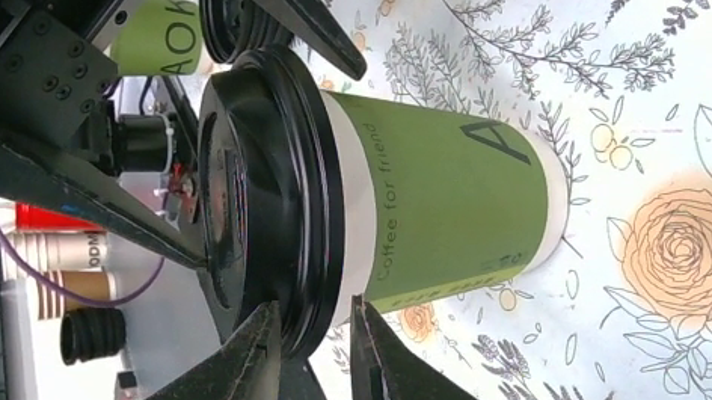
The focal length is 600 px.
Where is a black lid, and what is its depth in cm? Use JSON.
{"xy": [270, 190], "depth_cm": 14.4}
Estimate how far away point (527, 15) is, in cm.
23.3
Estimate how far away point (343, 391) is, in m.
0.371
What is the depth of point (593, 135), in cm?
21.1
